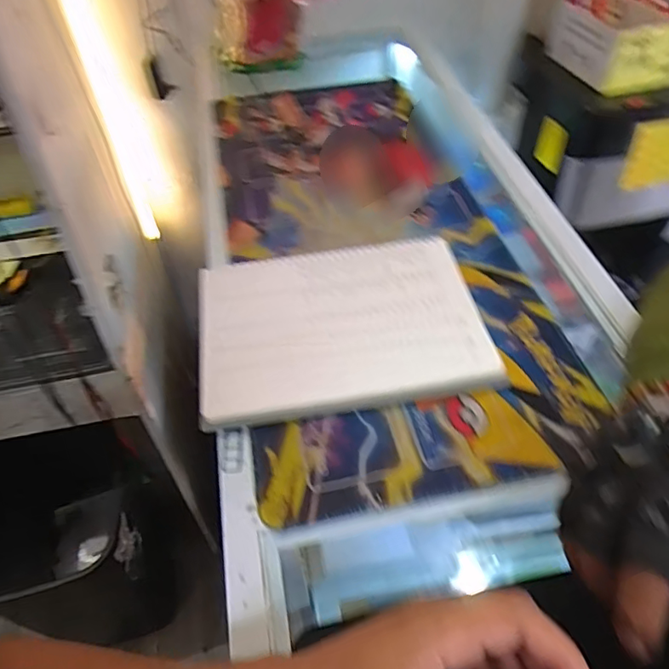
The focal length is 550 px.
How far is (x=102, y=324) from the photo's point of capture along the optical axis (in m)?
0.803

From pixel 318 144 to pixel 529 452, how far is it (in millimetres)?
528

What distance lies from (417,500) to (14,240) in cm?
89.6

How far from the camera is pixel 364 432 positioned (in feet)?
1.477

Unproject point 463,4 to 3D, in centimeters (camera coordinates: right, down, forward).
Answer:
(20.2, -51.7, 85.9)

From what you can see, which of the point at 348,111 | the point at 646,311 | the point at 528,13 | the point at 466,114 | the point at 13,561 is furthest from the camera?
the point at 13,561

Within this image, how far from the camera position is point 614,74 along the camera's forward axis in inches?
33.41

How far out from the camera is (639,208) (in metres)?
1.018

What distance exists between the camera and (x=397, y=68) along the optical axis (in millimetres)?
1025

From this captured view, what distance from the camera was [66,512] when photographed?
1346 mm

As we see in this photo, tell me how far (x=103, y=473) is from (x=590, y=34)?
1.370 metres

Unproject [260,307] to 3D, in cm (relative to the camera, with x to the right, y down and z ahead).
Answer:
(-7.1, -2.6, 52.8)

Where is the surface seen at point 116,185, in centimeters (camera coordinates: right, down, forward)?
(-38.2, -26.0, 96.0)

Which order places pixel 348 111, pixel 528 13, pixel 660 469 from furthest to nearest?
1. pixel 528 13
2. pixel 348 111
3. pixel 660 469

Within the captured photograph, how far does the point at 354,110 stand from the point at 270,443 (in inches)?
21.19

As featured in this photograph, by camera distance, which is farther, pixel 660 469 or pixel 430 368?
pixel 430 368

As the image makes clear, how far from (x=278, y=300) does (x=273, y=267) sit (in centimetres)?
5.0

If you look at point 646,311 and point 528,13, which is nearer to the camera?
point 646,311

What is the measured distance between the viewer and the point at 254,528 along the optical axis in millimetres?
404

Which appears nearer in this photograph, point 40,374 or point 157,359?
point 40,374

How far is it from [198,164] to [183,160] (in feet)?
0.118

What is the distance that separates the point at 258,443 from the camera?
45.0 cm

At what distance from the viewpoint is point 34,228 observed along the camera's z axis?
3.247 feet
